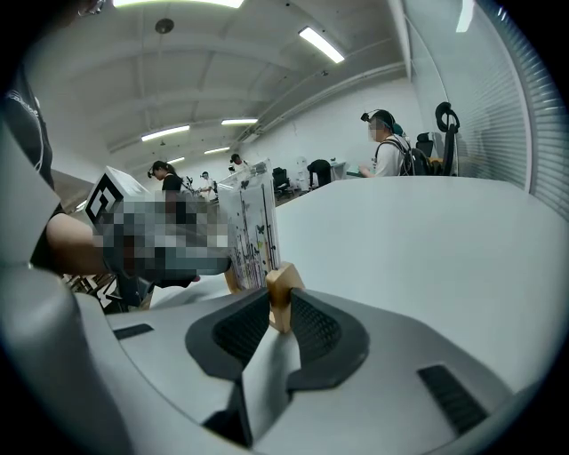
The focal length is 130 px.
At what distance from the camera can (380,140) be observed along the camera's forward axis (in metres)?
0.822

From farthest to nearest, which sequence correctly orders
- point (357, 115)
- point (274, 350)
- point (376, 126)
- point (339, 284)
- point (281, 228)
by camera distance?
point (357, 115) > point (376, 126) > point (281, 228) > point (339, 284) > point (274, 350)

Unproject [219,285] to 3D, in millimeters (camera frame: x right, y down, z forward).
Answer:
(-109, 104, 208)

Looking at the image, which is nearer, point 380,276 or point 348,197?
point 380,276

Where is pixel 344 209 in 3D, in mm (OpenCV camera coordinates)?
(182, -47, 374)

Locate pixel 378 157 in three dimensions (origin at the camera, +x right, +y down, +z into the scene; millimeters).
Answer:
(685, -484, 785)

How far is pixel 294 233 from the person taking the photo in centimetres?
32.5

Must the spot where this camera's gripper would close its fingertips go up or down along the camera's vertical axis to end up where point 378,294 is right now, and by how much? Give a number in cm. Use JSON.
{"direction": "down", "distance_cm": 2.6}

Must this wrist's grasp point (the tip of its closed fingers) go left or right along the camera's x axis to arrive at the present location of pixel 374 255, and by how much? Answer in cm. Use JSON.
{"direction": "right", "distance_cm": 14.7}

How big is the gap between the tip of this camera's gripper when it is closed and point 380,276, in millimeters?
137

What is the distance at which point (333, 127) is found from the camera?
133.99 inches

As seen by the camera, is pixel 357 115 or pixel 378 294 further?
pixel 357 115

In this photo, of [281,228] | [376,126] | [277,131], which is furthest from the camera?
[277,131]

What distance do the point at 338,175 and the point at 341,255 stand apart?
14.376 feet

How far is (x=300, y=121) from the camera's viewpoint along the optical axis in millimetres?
4079

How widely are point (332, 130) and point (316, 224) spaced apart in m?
4.500

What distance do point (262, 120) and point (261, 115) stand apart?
47.4 centimetres

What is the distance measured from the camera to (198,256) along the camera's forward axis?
13.8cm

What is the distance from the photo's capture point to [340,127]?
10.703ft

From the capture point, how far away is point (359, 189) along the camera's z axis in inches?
20.10

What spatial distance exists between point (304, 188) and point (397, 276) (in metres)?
5.048

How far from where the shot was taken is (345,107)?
2903 mm

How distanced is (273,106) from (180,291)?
5342 mm

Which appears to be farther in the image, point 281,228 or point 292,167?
point 292,167

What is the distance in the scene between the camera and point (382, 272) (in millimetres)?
147

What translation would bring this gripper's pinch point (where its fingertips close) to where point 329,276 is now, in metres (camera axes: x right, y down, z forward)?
(0.071, 0.018, 0.067)

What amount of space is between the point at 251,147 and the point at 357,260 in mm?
7320
